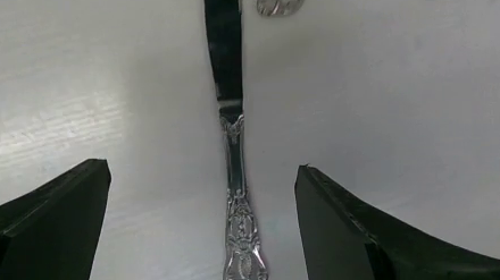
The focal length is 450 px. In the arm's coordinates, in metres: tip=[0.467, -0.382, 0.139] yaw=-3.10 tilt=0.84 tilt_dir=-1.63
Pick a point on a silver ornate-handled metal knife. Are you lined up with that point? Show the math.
Silver ornate-handled metal knife: at (226, 130)
Going straight down, the gripper lands at: (184, 142)
Error right in the image ≈ 0.024 m
Error up in the image ≈ 0.007 m
Image right, in the arm's axes = (cos(yaw), sin(yaw)) = (cos(-3.10), sin(-3.10)) = (-0.999, -0.042)
Image up, in the arm's axes = (-sin(yaw), cos(yaw)) = (0.042, -0.999)
Move = error right × image right + error up × image up = 0.024 × (-0.999, -0.042) + 0.007 × (0.042, -0.999) = (-0.024, -0.008) m
New position = tip + move = (0.467, -0.382) + (-0.024, -0.008) = (0.443, -0.390) m
Length of the move = √((-0.024)² + (-0.008)²) = 0.025 m
Lined up (within 0.02 m)? 0.025 ≥ 0.02, so no
